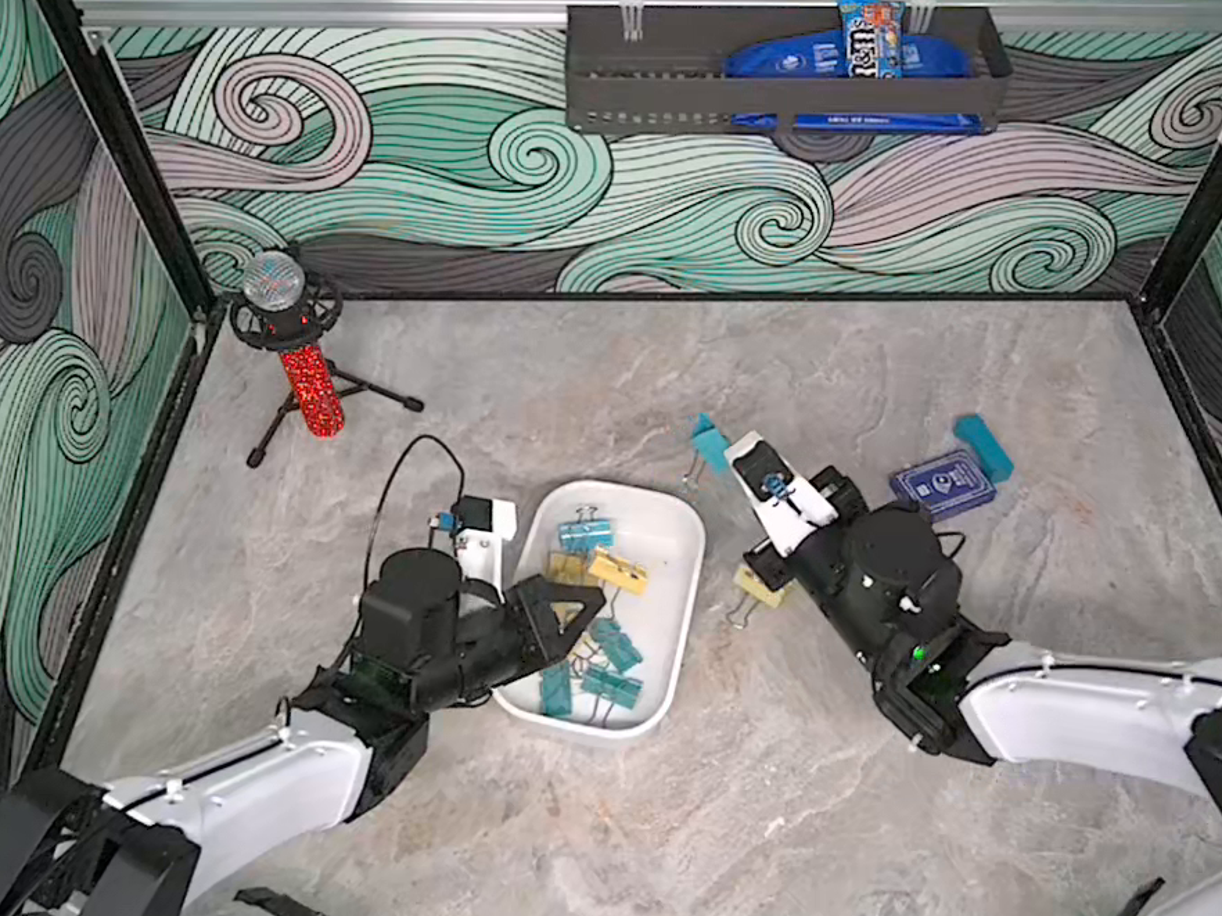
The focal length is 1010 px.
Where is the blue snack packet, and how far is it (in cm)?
(872, 25), 92.1 cm
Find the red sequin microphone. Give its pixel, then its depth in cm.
(283, 309), 87.6 cm
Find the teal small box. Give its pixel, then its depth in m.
(994, 459), 1.066 m
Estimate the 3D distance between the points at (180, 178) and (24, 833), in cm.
85.3
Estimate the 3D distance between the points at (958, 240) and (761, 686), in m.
0.607
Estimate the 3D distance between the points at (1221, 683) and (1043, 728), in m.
0.115
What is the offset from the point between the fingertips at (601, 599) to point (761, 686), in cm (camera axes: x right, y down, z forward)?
14.3, 9.5, 7.2
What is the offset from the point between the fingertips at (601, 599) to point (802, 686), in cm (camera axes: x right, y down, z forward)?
18.1, 9.5, 7.1
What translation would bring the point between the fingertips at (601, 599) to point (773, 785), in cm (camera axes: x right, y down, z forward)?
14.7, 16.2, 1.5
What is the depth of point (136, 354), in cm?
113.5
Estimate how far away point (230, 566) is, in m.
1.001
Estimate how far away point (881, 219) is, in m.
1.202
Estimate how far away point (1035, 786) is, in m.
0.860
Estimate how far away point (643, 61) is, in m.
0.972
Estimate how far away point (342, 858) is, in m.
0.823
